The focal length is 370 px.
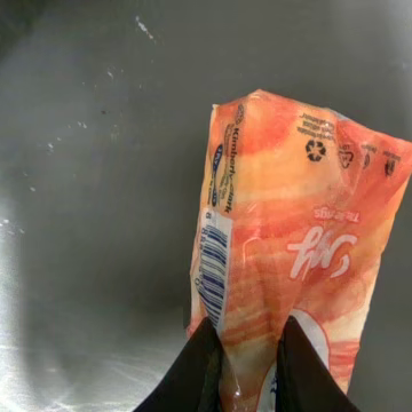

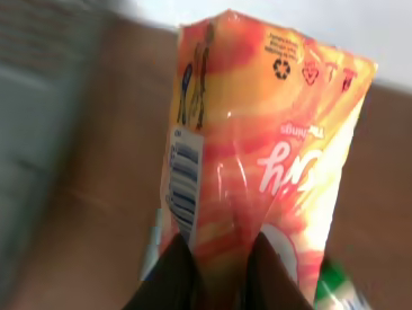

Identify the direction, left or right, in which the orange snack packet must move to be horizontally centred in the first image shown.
left
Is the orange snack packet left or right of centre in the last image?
right
